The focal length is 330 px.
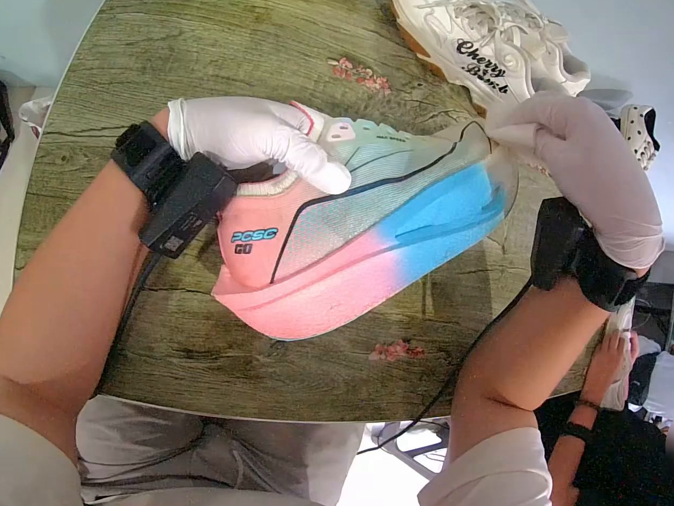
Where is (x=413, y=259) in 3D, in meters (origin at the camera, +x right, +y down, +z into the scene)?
(0.053, 0.004, 0.224)

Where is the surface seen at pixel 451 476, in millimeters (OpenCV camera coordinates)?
(111, 204, 241)

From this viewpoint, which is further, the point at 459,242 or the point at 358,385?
the point at 358,385

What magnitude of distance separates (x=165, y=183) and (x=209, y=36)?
176 millimetres

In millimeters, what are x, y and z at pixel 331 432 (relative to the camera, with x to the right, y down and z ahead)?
(-3, 237, 392)

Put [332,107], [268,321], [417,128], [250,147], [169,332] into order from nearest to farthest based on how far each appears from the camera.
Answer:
[250,147] < [268,321] < [169,332] < [332,107] < [417,128]

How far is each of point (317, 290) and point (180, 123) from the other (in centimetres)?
14.5

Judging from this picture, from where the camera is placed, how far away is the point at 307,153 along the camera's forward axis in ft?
0.642

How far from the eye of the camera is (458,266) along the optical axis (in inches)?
13.87

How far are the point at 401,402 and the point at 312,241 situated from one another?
0.740ft

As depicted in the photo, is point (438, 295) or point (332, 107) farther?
point (438, 295)

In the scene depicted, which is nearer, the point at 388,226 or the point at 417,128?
the point at 388,226

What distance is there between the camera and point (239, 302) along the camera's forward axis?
0.220 metres

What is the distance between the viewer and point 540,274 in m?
0.228

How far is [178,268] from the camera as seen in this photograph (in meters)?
0.253

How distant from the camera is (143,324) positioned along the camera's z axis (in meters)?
0.242

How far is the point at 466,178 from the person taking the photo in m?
0.223

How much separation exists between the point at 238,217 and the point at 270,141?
2.12 inches

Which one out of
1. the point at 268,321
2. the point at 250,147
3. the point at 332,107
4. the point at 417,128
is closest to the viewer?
the point at 250,147

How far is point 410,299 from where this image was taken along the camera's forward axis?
331 mm

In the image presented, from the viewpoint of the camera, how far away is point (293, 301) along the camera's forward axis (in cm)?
21.2

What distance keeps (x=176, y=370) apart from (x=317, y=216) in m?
0.183

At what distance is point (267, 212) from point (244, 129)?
0.055 m
